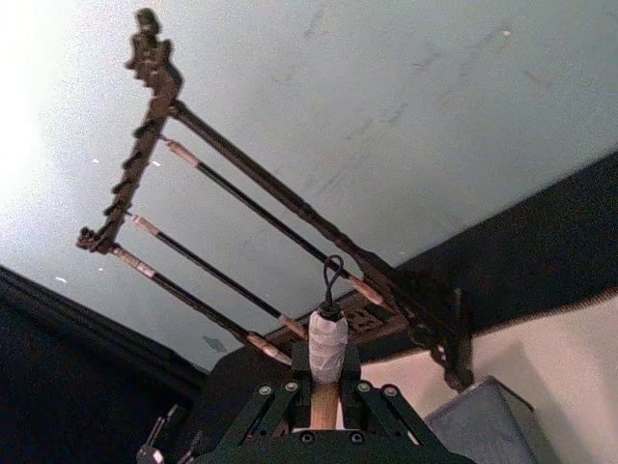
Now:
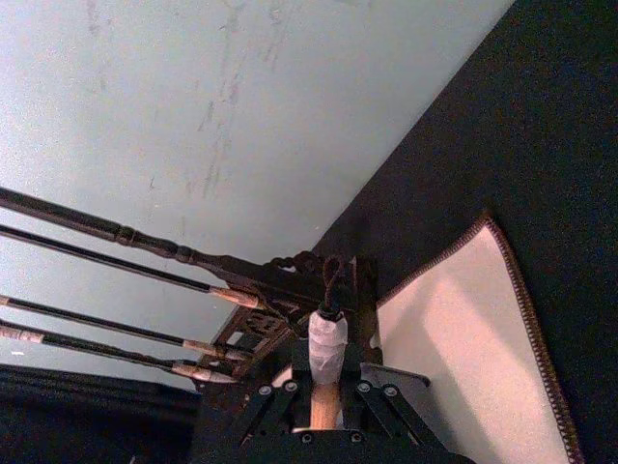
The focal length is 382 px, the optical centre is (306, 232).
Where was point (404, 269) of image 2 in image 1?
[508, 310]
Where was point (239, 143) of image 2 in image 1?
[376, 160]
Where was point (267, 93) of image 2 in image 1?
[424, 127]
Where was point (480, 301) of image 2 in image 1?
[602, 354]
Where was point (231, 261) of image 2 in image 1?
[374, 259]
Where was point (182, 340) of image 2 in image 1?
[278, 314]
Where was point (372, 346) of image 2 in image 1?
[466, 368]
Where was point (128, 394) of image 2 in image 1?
[141, 351]
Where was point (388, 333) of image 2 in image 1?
[485, 361]
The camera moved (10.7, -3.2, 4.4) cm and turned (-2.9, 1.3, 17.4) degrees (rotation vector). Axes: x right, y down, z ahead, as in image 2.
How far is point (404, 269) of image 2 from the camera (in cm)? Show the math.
In image 1: (508, 310)
Lens distortion: small
Without the rotation = (508, 310) rotated by (2.9, -1.3, -17.4) degrees = (507, 228)
Parallax in x = 507 - 404 = 103 px
Pixels from centre = 507 - 306 = 201 px
Depth = (focal length × move right - pixels from centre × move ahead) / parallax = (382 × 10.7 - 201 × 4.4) / 103 = (4087.4 - 884.4) / 103 = 3203 / 103 = 31.1 cm
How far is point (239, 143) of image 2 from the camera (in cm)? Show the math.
In image 1: (376, 160)
Lens distortion: small
Without the rotation = (376, 160) rotated by (2.9, -1.3, -17.4) degrees = (340, 124)
Parallax in x = 340 - 239 = 101 px
Pixels from centre = 340 - 306 = 34 px
Depth = (focal length × move right - pixels from centre × move ahead) / parallax = (382 × 10.7 - 34 × 4.4) / 101 = (4087.4 - 149.6) / 101 = 3937.8 / 101 = 39.0 cm
